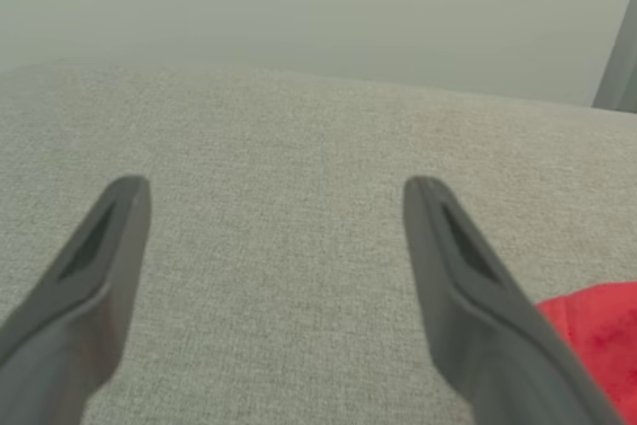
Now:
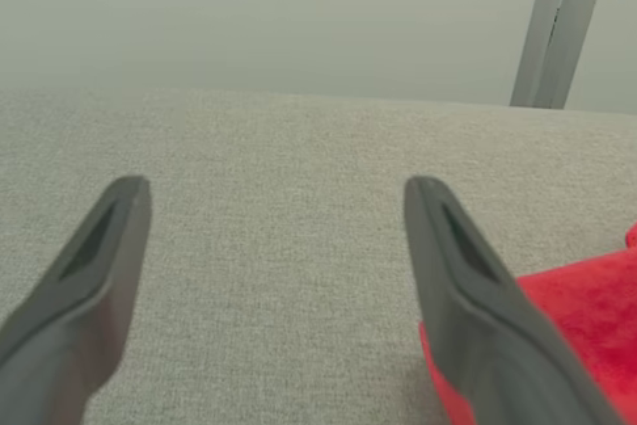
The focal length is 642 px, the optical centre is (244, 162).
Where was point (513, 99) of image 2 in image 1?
[597, 99]
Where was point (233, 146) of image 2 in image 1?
[312, 133]
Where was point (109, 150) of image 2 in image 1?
[183, 128]
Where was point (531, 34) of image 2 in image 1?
[624, 33]
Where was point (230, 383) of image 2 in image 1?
[308, 392]
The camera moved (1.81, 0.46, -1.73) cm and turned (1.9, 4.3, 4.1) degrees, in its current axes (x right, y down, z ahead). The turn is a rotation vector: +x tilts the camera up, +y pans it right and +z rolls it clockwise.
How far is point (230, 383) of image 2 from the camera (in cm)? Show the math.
Same point in image 1: (308, 392)
Lens distortion: small
With the camera's turn undone = (308, 392) rotated by (-1.9, -4.3, -4.1) degrees = (277, 411)
Disparity in x = 277 - 230 = 47 px
Pixels from centre = 277 - 244 = 33 px
Depth = (focal length × move right - pixels from centre × move ahead) / disparity = (642 × 1.81 - 33 × (-1.73)) / 47 = (1162.02 - (-57.09)) / 47 = 1219.11 / 47 = 25.9 cm
